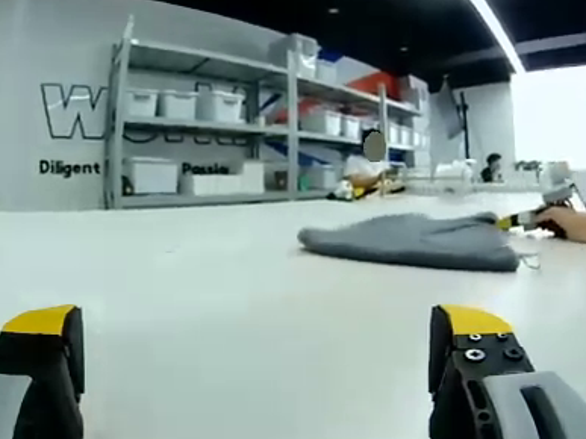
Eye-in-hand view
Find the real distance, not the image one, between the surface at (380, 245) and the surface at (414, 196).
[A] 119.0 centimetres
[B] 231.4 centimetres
A

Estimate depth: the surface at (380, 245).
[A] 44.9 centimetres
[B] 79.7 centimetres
A

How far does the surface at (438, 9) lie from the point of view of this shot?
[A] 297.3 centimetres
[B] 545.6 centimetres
A

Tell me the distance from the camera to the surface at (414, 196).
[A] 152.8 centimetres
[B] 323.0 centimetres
A

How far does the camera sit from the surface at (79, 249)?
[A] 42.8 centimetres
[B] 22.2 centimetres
A

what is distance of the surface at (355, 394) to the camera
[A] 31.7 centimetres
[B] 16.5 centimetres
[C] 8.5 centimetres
B

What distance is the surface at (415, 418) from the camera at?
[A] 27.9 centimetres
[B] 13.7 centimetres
B

